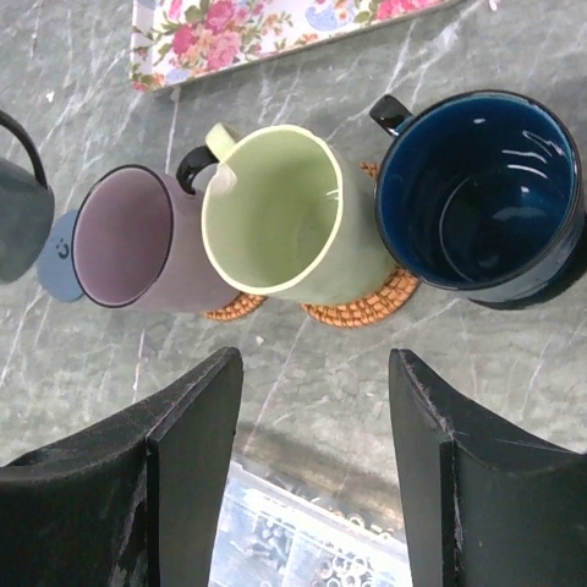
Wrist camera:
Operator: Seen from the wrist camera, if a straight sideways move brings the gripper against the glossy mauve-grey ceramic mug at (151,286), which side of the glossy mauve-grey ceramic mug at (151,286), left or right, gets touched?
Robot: Right
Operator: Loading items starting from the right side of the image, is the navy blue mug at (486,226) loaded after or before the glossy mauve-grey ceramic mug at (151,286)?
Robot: Before
